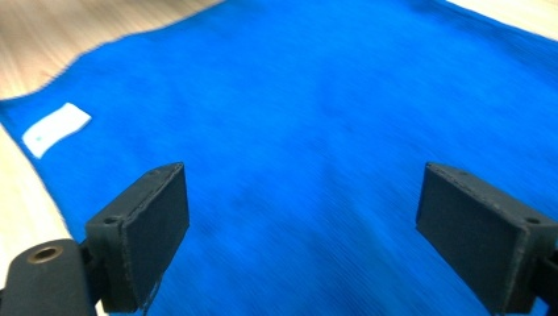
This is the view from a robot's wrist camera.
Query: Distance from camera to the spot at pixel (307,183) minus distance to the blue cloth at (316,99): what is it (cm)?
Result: -2.8 cm
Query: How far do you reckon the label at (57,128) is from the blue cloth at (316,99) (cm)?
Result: 15.8 cm
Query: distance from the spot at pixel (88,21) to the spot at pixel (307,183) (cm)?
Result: 23.0 cm
